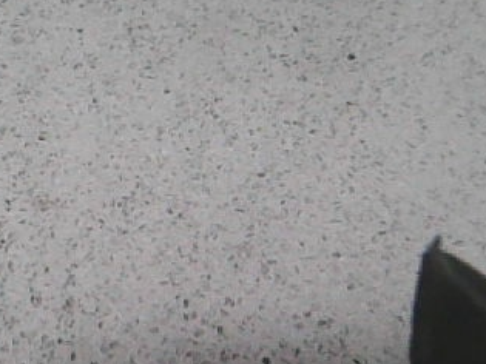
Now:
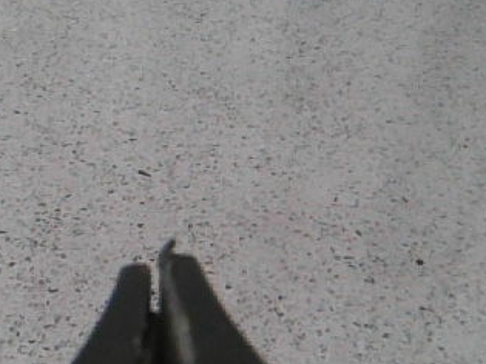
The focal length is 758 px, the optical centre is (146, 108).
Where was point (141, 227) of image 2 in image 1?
[80, 32]
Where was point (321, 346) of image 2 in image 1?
[252, 144]
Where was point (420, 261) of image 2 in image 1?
[352, 56]
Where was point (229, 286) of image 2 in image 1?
[167, 90]
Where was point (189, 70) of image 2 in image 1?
out of view
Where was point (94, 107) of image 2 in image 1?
out of view
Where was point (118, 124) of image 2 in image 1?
out of view
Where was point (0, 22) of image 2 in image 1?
out of view
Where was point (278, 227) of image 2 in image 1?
[217, 26]
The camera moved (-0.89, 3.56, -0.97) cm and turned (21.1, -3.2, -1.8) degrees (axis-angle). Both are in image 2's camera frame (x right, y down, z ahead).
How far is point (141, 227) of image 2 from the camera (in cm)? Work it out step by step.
In image 1: (80, 32)
Lens distortion: small
Corrected for the turn = (80, 32) rotated by (-21.1, 3.2, 1.8) degrees = (120, 315)
Parallax in y = 315 - 227 = 88 px
Pixels from centre = 315 - 108 = 207 px
Depth = (focal length * move down - pixels from centre * move ahead) / parallax = (758 * 3.56 - 207 * (-0.97)) / 88 = (2698.48 - (-200.79)) / 88 = 2899.27 / 88 = 32.9 cm
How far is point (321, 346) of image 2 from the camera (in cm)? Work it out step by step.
In image 1: (252, 144)
Lens distortion: small
Corrected for the turn = (252, 144) rotated by (-21.1, 3.2, 1.8) degrees = (302, 449)
Parallax in y = 449 - 346 = 103 px
Pixels from centre = 449 - 108 = 341 px
Depth = (focal length * move down - pixels from centre * move ahead) / parallax = (758 * 3.56 - 341 * (-0.97)) / 103 = (2698.48 - (-330.77)) / 103 = 3029.25 / 103 = 29.4 cm
